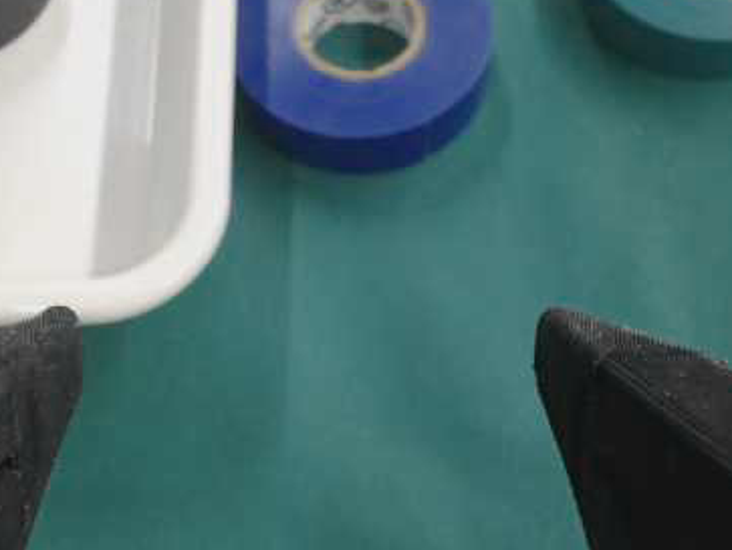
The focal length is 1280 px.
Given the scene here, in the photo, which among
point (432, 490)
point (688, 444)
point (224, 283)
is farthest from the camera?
point (224, 283)

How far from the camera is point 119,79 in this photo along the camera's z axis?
37.1cm

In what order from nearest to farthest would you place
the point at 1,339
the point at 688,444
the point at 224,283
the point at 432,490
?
the point at 688,444 → the point at 1,339 → the point at 432,490 → the point at 224,283

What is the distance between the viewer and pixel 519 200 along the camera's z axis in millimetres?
354

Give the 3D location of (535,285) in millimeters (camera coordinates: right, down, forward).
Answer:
(45, 3, 342)

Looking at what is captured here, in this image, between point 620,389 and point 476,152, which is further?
point 476,152

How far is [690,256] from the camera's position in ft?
1.13

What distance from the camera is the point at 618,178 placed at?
0.36 m

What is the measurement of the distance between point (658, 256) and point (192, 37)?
13.6 centimetres

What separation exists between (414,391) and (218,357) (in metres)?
0.05

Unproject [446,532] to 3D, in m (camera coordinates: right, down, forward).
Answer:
(0.019, 0.062, 0.311)

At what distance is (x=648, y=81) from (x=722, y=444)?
274 mm

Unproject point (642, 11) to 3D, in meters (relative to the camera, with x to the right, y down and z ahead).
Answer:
(0.076, -0.073, 0.361)

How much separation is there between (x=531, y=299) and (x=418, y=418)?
0.04 m

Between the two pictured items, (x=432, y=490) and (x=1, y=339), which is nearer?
(x=1, y=339)

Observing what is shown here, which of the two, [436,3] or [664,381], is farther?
[436,3]

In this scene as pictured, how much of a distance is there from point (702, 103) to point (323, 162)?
0.11 meters

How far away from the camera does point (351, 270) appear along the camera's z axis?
1.129ft

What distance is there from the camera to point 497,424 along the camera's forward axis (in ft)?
1.06

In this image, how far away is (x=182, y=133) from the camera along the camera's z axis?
12.89 inches

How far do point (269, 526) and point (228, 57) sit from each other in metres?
0.12

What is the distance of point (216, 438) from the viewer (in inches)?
12.69

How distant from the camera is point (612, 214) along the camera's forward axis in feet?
1.16
